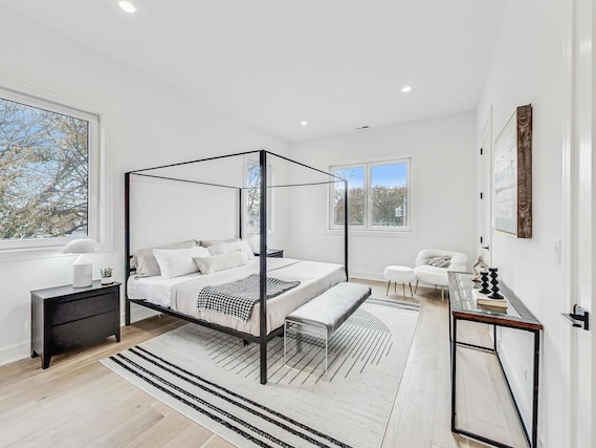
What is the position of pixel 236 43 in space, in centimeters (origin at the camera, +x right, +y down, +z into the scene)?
(-64, -186, 279)

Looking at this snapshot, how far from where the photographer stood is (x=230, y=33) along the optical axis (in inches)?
104

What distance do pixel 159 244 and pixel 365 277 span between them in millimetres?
3839

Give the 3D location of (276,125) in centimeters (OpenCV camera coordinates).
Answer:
(-43, -193, 528)

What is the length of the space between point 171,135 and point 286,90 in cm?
173

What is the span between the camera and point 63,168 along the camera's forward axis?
2847 mm

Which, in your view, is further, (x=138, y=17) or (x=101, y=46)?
(x=101, y=46)

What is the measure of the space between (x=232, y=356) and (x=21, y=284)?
205 centimetres

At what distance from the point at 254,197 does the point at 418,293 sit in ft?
11.3

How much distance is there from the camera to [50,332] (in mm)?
2351

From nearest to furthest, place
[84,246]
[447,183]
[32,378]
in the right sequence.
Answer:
1. [32,378]
2. [84,246]
3. [447,183]

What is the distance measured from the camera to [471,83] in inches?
141

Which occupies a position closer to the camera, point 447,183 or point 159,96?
point 159,96

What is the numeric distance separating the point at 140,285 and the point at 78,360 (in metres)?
0.84

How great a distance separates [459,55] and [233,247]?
3753 millimetres

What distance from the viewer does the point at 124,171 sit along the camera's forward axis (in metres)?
3.24

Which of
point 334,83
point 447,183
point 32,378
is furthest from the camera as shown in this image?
point 447,183

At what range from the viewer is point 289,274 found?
11.0ft

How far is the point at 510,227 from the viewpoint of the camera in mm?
1923

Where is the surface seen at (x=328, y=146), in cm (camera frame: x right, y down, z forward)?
(67, -171, 591)

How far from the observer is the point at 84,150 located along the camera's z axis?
3004mm

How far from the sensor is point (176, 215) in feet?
12.6

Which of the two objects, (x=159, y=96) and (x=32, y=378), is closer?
(x=32, y=378)
